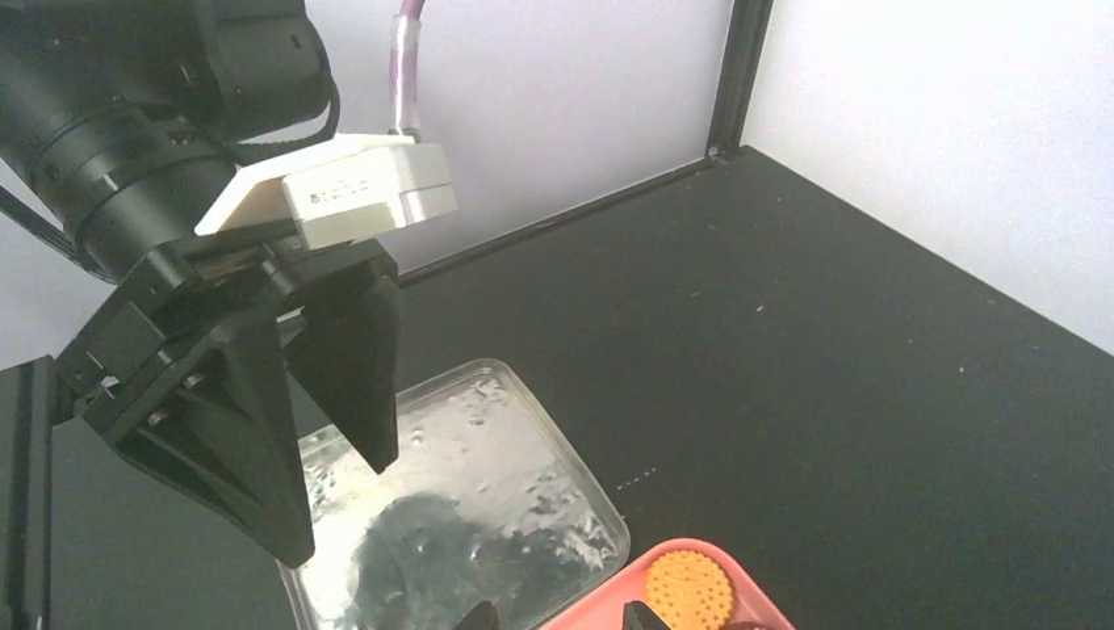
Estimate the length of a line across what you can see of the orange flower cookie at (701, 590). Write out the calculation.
Actual size ≈ 4.6 cm
Opposite edges: (645, 590), (732, 590)
Size in the image = 732 − 645 = 87 px
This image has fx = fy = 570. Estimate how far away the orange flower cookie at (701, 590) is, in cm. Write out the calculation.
Depth = focal length × actual size / size in the image = 570 × 4.6 / 87 = 30.1 cm
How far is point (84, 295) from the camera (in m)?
0.444
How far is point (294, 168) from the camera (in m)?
0.165
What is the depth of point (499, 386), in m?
0.415
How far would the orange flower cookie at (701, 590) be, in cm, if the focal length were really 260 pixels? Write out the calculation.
Depth = focal length × actual size / size in the image = 260 × 4.6 / 87 = 13.7 cm
